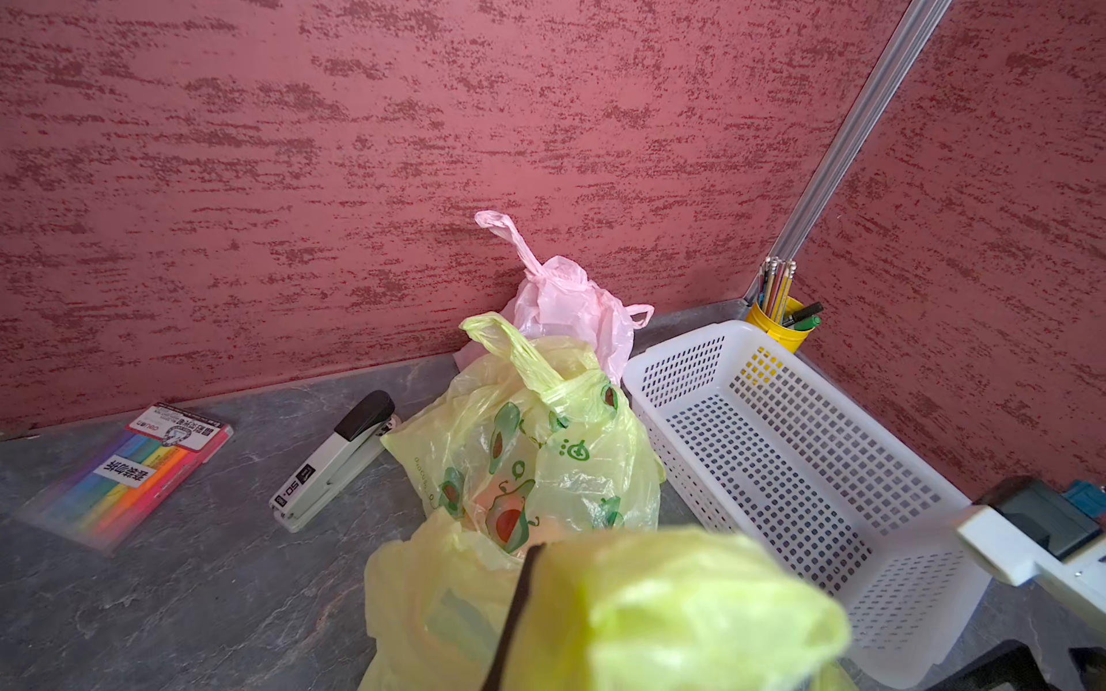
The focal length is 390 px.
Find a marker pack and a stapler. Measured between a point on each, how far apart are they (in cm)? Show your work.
Marker pack: at (131, 466), depth: about 39.2 cm
Stapler: at (334, 460), depth: about 40.5 cm
Offset across the image: about 19.9 cm
Depth offset = 40.5 - 39.2 = 1.3 cm
Straight-line distance = sqrt(offset across the image^2 + depth offset^2) = sqrt(19.9^2 + 1.3^2) = 19.9 cm
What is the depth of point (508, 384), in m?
0.357
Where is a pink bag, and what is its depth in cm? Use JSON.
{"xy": [568, 300], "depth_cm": 44.7}
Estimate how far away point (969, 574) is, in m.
0.363
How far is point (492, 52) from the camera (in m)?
0.380
